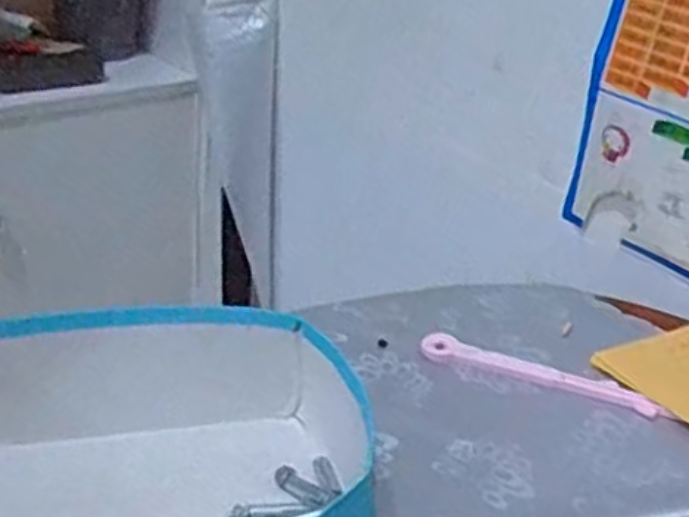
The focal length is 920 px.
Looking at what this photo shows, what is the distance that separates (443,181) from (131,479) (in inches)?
28.08

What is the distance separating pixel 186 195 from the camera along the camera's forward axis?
1433mm

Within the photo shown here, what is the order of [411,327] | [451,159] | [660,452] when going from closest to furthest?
[660,452]
[411,327]
[451,159]

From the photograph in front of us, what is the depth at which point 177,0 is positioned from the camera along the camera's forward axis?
138.6 centimetres

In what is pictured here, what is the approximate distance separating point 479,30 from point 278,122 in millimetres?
410

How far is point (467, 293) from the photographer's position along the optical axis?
928 millimetres

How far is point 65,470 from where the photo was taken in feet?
2.154

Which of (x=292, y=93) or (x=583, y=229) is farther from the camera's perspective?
(x=292, y=93)

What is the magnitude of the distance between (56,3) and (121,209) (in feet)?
1.055

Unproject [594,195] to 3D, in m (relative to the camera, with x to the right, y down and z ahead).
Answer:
(0.273, -0.069, 0.996)

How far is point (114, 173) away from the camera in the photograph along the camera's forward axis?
4.460 feet

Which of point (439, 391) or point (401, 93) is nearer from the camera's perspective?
point (439, 391)

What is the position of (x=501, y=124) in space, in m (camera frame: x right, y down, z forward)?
(0.193, -0.164, 1.127)

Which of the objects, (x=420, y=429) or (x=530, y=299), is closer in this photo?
(x=420, y=429)

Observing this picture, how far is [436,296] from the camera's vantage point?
92.9 cm

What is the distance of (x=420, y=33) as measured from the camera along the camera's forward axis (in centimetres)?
122.1

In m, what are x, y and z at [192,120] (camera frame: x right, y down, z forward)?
(-0.226, -0.205, 1.395)

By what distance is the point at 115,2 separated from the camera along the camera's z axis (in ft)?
4.795

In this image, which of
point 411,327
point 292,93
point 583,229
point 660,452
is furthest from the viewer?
point 292,93

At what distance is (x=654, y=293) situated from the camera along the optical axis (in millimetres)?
972

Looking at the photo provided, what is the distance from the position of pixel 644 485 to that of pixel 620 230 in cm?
36.0

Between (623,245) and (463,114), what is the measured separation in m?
0.302

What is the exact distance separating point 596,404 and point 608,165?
0.983 ft
